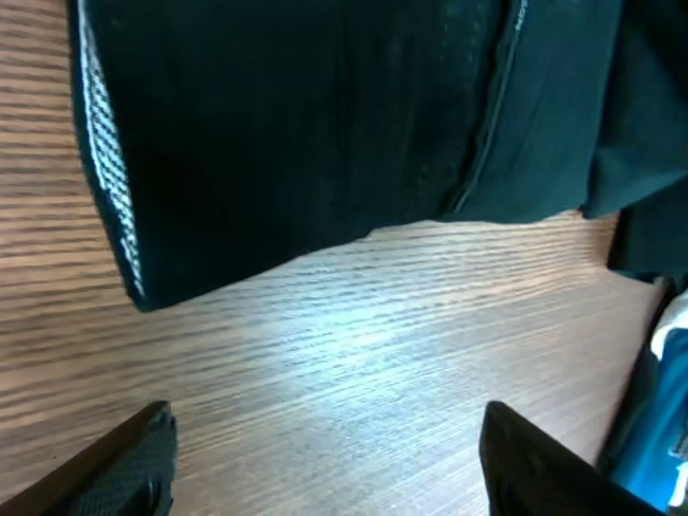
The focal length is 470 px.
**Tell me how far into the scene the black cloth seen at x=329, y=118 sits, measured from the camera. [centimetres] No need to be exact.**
9cm

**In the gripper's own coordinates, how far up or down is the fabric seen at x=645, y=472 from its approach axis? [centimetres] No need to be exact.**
down 28cm

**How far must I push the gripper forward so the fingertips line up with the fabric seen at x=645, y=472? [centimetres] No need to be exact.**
21cm

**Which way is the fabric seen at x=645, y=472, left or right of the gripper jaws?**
right

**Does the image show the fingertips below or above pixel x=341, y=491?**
above

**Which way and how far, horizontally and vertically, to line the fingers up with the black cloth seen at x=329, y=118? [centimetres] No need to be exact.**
right 0cm, up 6cm

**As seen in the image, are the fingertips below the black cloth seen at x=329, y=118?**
yes

